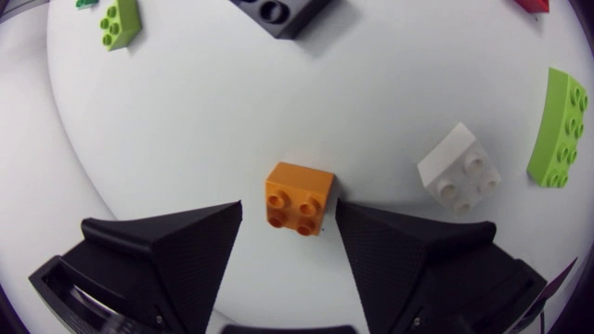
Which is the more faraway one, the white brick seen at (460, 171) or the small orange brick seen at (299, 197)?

The small orange brick.

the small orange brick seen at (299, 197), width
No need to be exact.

About 31 mm.

